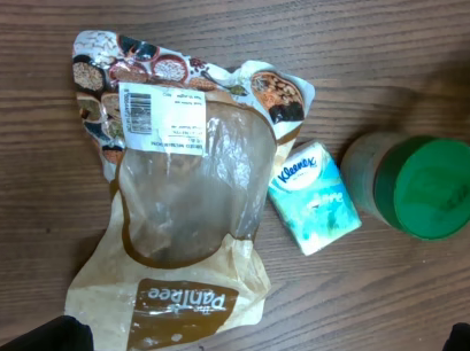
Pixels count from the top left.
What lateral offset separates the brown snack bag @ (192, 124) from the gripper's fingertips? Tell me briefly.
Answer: Should be 4.3 centimeters to the left.
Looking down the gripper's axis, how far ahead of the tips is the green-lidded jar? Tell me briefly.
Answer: Close to 14.4 centimeters.
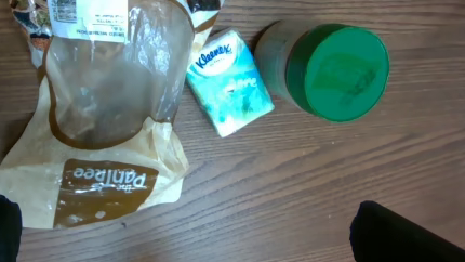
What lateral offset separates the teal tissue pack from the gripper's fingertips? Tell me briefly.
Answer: Should be 3.1 centimeters to the right.
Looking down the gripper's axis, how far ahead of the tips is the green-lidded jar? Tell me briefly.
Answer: Close to 14.4 centimeters.
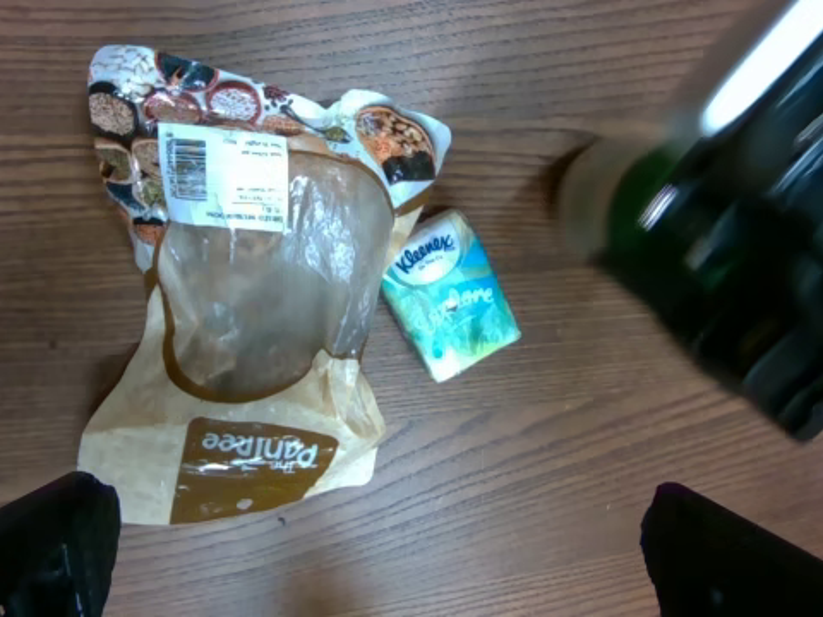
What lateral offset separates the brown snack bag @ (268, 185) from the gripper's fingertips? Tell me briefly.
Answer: Should be 4.3 centimeters to the left.
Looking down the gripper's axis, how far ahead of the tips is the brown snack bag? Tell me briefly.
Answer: Close to 15.1 centimeters.
